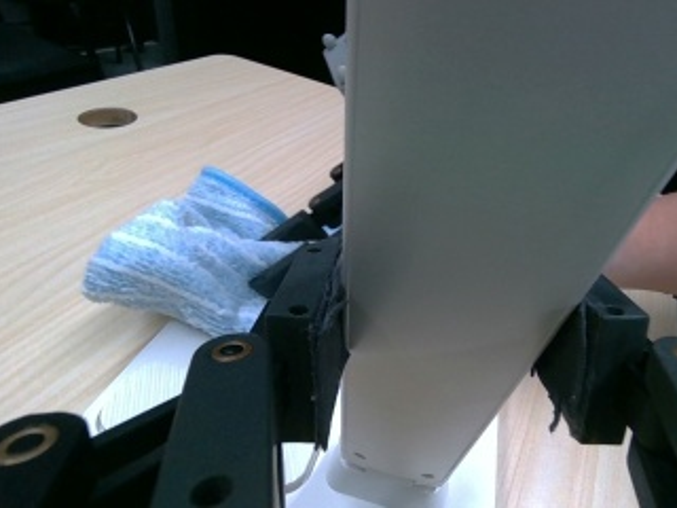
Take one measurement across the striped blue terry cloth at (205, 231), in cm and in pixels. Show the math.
True span ~ 8.1 cm
Edge pixels: (159, 312), (235, 180)
Span in the image = sqrt((235 - 159)**2 + (312 - 180)**2) = 152 px
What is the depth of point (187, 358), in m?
0.231
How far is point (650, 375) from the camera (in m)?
0.069
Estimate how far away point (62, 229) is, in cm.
29.5
